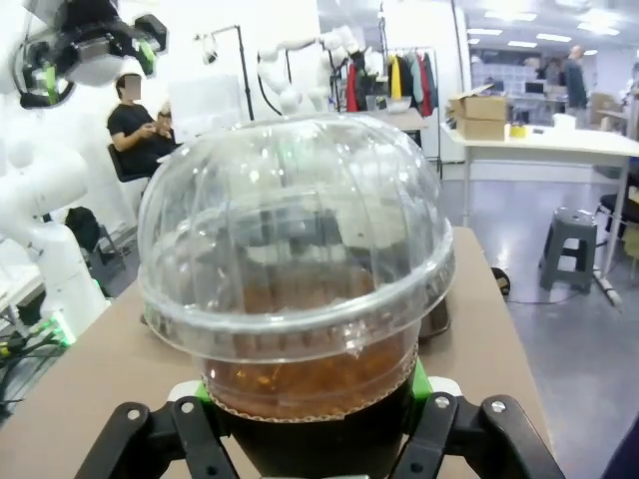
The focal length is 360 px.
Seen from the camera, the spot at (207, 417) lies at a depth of 0.10 m.
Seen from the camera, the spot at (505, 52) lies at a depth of 3.90 m.
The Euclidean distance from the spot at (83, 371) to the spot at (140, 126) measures 2.74 m.
